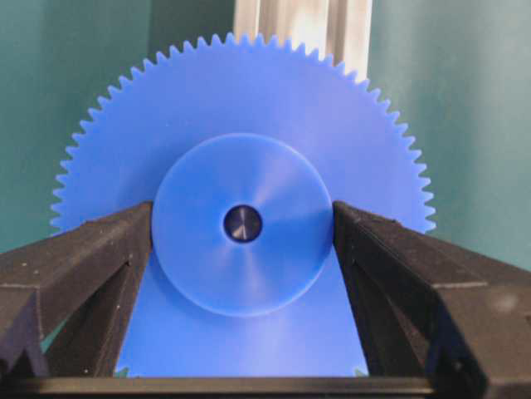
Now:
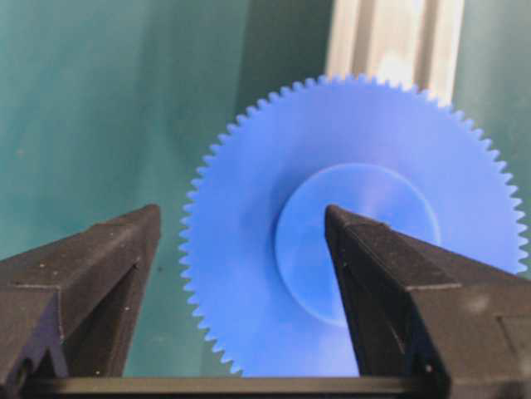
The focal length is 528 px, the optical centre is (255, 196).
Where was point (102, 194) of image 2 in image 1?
out of view
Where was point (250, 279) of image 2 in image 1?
hidden
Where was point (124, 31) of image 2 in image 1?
out of view
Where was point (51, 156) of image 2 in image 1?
out of view
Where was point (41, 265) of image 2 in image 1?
on the gripper
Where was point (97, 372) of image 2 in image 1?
on the gripper
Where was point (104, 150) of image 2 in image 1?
out of view
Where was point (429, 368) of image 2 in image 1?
on the gripper
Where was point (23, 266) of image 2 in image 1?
on the gripper
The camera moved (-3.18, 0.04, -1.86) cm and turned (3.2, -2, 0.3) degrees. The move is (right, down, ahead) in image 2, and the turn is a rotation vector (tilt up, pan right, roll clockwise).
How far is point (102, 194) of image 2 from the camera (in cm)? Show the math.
Same point in image 1: out of view, so can't triangulate
Depth by eye ≈ 23.7 cm
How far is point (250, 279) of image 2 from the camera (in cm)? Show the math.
Same point in image 1: hidden, so can't triangulate
Depth by eye ≈ 18.5 cm
